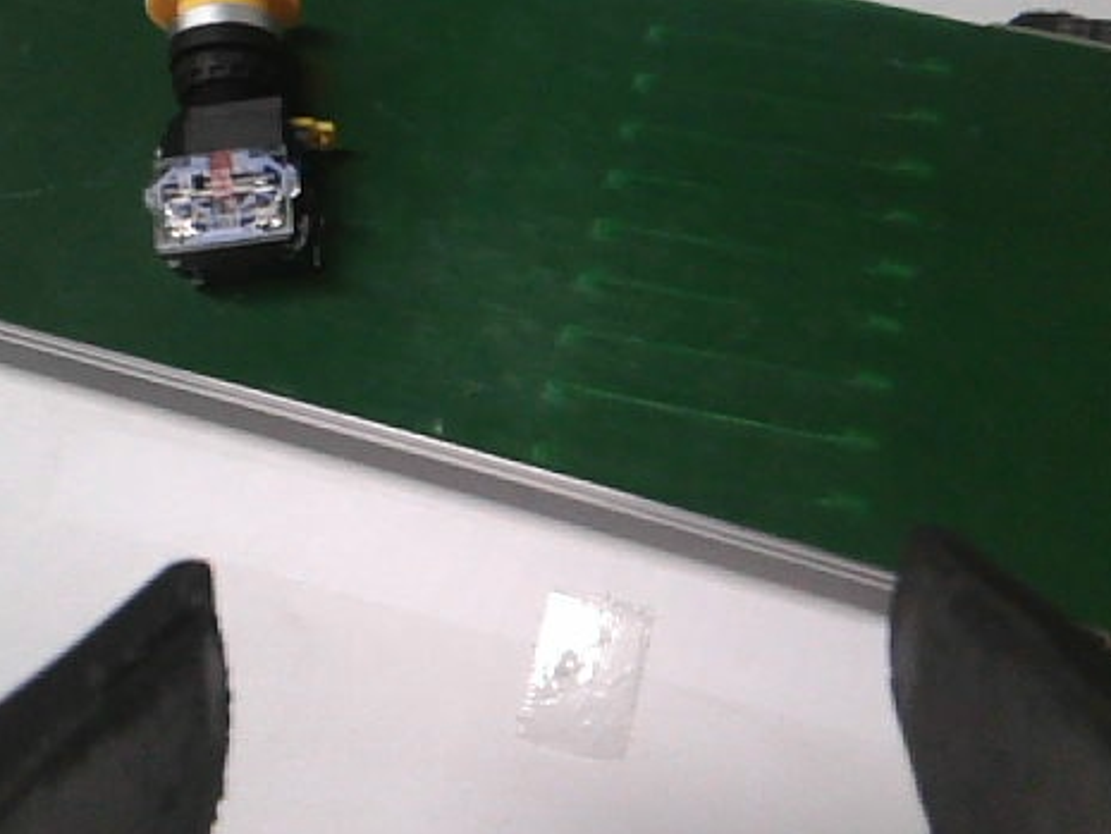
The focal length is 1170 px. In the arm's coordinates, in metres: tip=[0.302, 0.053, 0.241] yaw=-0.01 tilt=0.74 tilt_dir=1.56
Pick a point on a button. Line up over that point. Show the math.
Button: pixel (223, 130)
Spot straight below the gripper: (575, 736)
Gap right in the picture ≈ -0.085 m
Gap up in the picture ≈ 0.141 m
Picture right, in the arm's axes = (cos(yaw), sin(yaw)) = (cos(-0.01), sin(-0.01)) = (1.000, -0.010)
Picture up, in the arm's axes = (-sin(yaw), cos(yaw)) = (0.010, 1.000)
Move = gap right * picture right + gap up * picture up = -0.085 * (1.000, -0.010) + 0.141 * (0.010, 1.000) = (-0.084, 0.142) m
Goal = tip + move = (0.302, 0.053) + (-0.084, 0.142) = (0.218, 0.195) m
Length of the move = sqrt((-0.084)^2 + 0.142^2) = 0.165 m
Lined up to begin with (within 0.02 m)? 0.165 >= 0.02, so no
